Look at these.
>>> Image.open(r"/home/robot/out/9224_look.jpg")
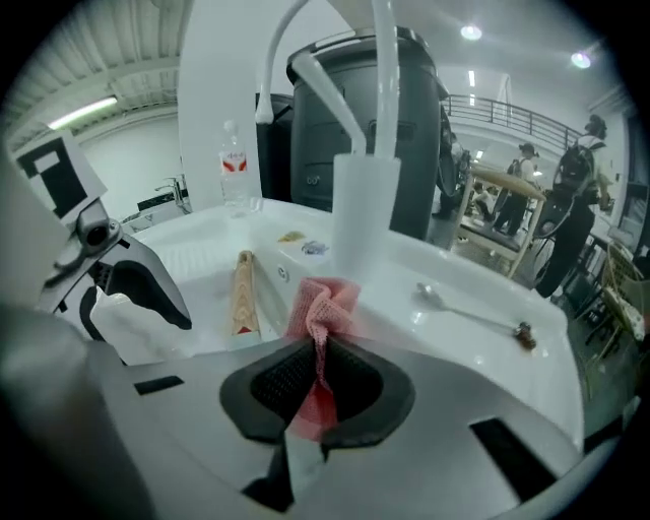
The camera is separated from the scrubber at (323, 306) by 10.4 centimeters.
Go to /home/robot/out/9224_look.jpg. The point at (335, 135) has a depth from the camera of 41.4 centimeters.
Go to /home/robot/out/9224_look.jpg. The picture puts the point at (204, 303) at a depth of 23.3 centimeters.
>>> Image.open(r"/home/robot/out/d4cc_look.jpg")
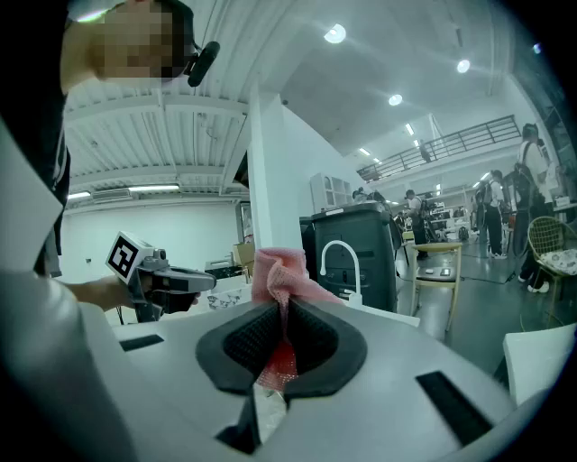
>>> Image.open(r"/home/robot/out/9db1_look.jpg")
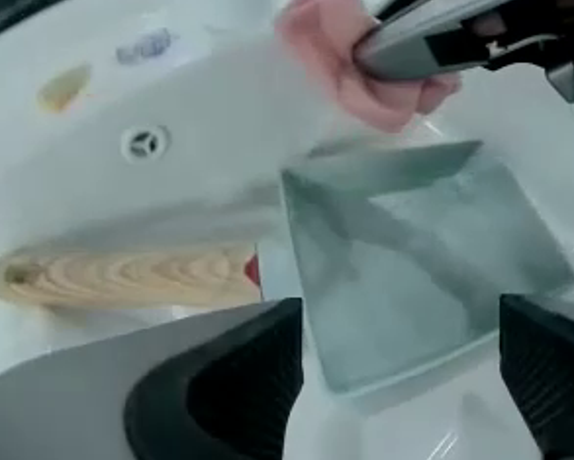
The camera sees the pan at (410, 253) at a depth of 22.2 centimeters.
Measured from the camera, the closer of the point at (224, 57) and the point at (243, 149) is the point at (224, 57).
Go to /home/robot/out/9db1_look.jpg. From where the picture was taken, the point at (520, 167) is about 21.9 centimeters away.
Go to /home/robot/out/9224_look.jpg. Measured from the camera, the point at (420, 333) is 10.3 centimeters away.
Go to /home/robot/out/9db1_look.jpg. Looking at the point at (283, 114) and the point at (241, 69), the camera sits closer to the point at (241, 69).
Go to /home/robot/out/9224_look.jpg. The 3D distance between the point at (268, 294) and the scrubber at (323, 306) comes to 19.9 centimeters.
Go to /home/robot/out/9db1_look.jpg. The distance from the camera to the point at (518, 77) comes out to 18.2 centimeters.
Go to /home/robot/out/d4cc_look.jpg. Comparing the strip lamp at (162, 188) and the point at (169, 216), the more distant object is the point at (169, 216).
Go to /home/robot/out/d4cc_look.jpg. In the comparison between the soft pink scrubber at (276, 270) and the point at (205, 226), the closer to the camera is the soft pink scrubber at (276, 270).
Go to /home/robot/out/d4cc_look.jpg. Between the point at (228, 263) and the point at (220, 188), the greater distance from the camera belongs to the point at (220, 188).
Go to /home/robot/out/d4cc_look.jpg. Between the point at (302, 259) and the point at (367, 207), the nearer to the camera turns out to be the point at (302, 259).
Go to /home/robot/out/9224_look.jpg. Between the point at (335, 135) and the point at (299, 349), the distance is 55.8 centimeters.
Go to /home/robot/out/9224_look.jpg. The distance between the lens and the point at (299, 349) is 8.0 centimeters.
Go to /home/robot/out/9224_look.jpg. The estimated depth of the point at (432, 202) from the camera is 41.9 centimeters.
